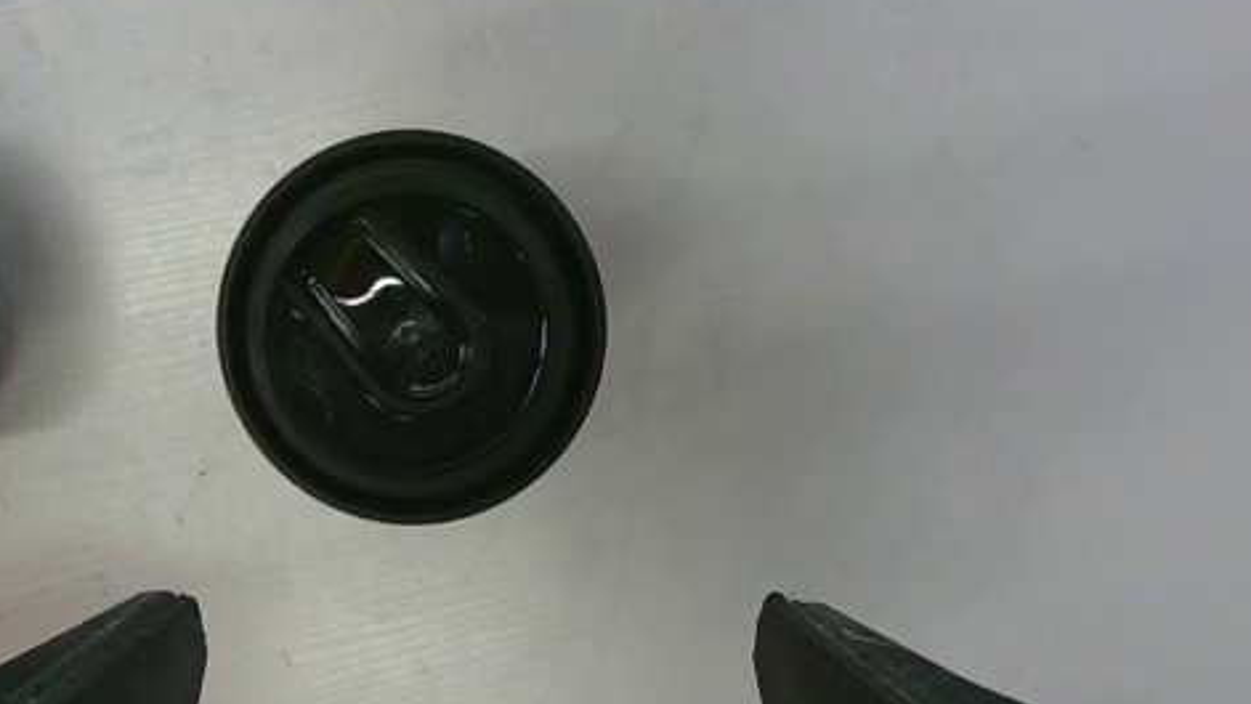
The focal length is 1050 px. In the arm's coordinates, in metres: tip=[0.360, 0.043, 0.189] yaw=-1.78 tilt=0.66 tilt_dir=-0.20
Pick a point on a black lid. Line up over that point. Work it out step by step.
Black lid: at (413, 298)
Where the gripper would land: (466, 435)
Gap right in the image ≈ -0.012 m
Gap up in the image ≈ 0.030 m
Image right, in the arm's axes = (cos(yaw), sin(yaw)) = (cos(-1.78), sin(-1.78)) = (-0.208, -0.978)
Image up, in the arm's axes = (-sin(yaw), cos(yaw)) = (0.978, -0.208)
Move = gap right * image right + gap up * image up = -0.012 * (-0.208, -0.978) + 0.030 * (0.978, -0.208) = (0.032, 0.005) m
New position = tip + move = (0.360, 0.043) + (0.032, 0.005) = (0.392, 0.048) m
Length of the move = sqrt(0.032^2 + 0.005^2) = 0.032 m
Already lined up (within 0.02 m)? 0.032 >= 0.02, so no
